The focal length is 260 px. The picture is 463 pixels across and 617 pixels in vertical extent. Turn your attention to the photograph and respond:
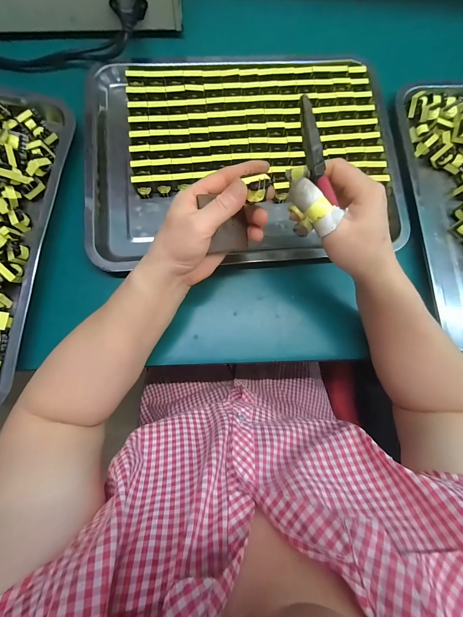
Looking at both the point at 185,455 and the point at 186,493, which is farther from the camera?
the point at 185,455

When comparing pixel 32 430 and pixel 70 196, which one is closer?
pixel 32 430

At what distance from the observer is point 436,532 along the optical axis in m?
0.179

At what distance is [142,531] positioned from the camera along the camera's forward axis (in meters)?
0.178

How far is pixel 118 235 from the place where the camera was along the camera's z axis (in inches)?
12.70

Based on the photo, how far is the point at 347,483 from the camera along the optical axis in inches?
8.26

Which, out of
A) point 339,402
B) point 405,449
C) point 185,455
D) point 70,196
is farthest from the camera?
point 339,402

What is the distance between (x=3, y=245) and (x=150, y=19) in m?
0.353

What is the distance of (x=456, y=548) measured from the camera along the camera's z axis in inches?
6.66

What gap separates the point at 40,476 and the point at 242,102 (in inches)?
17.93

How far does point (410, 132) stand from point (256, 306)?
0.321m

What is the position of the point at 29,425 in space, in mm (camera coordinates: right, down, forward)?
(-169, 98, 219)

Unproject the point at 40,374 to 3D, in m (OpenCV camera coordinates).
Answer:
(-0.176, 0.061, 0.241)

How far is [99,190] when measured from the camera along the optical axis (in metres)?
0.326

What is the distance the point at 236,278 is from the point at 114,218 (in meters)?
0.171

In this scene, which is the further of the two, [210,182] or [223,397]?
[223,397]

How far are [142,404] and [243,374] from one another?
19.6 cm

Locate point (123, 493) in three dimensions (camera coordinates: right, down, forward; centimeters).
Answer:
(-7.4, 12.7, 18.0)

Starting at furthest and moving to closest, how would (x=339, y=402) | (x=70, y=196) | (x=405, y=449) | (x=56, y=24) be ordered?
(x=339, y=402) > (x=56, y=24) > (x=70, y=196) > (x=405, y=449)

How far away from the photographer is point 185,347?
1.009 feet

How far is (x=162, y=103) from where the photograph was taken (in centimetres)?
33.4

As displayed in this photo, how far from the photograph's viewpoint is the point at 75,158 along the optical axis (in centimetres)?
31.9

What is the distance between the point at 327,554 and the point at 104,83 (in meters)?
0.530
